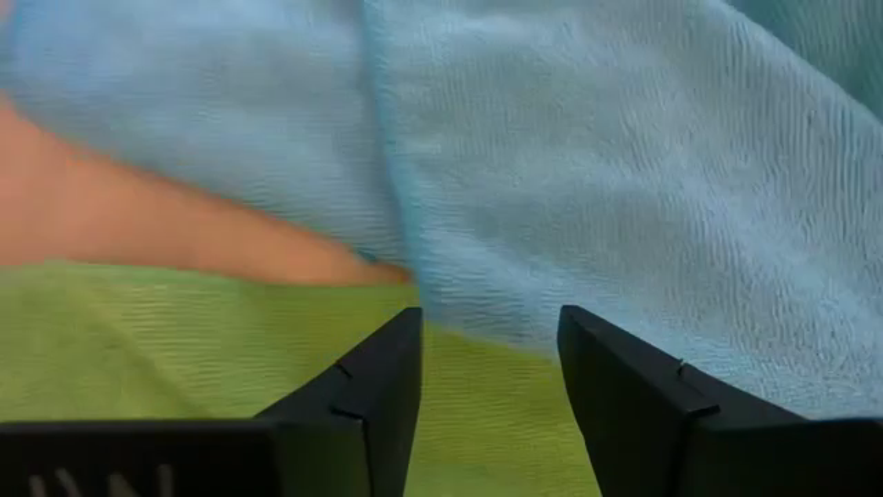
required lateral move for the lime green towel seen at x=207, y=361: left
Wrist-cam up/down from the gripper's centerline toward the lime green towel seen at x=207, y=361: down
the lime green towel seen at x=207, y=361 offset from the fingertips along pointing direction: 1.3 centimetres
